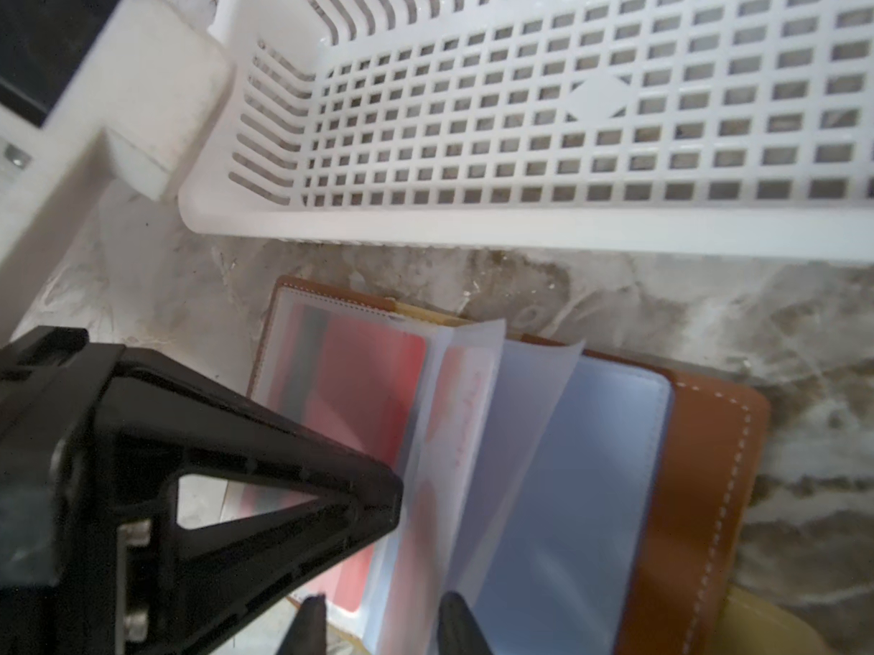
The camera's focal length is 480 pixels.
Give the horizontal offset in the image from the fingertips to the white slotted plastic basket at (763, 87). [cm]

right 9

